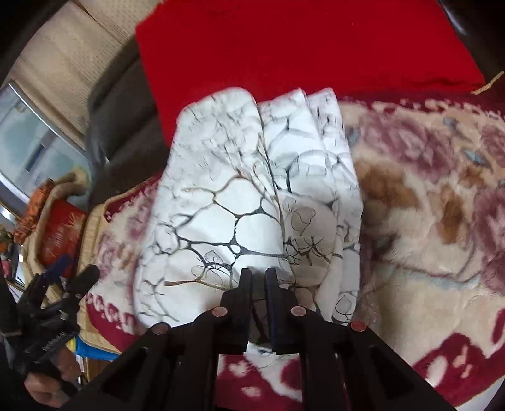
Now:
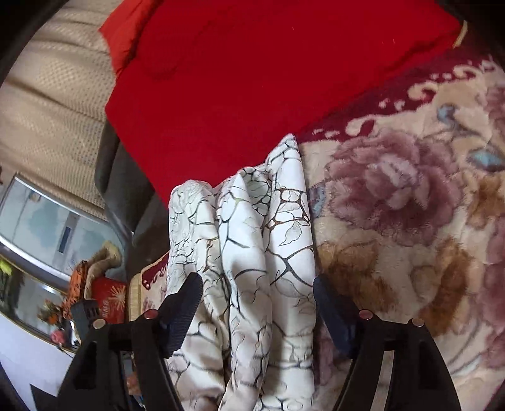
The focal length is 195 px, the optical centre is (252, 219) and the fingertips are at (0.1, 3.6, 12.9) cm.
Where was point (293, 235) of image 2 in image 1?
[340, 143]
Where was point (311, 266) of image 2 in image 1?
[353, 170]
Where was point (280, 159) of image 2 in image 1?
[322, 99]
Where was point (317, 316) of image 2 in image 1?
[363, 204]
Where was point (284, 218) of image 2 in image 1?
[332, 130]
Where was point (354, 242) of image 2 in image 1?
[385, 163]
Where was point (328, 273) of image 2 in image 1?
[365, 180]
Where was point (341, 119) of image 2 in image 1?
[368, 99]
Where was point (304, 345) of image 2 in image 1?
[357, 227]
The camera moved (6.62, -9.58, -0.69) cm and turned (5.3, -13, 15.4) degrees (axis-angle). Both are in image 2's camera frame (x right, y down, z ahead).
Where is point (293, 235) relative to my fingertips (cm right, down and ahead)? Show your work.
Same point in image 1: (340, 143)
Lens distortion: too large to triangulate
Depth by eye ~ 15.4 cm
Right of the camera = (x - centre x) * depth / focal length = (293 - 252) * 15.4 / 195 = 3.2 cm
Down from the camera = (y - centre y) * depth / focal length = (235 - 219) * 15.4 / 195 = 1.3 cm
From the fingertips = (right, down, depth) - fingertips = (3.2, 1.3, 15.4) - (0.1, 3.6, 12.9) = (3.1, -2.3, 2.5) cm
Would closing now pinch that exact spot? no
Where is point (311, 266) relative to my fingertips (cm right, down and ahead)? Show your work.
Same point in image 1: (353, 170)
Lens distortion: too large to triangulate
Depth by eye ~ 14.1 cm
Right of the camera ~ 4.5 cm
Down from the camera ~ 3.6 cm
From the fingertips = (right, down, depth) - fingertips = (4.5, 3.6, 14.1) - (0.1, 3.6, 12.9) = (4.4, 0.0, 1.2) cm
Would closing now pinch that exact spot? maybe
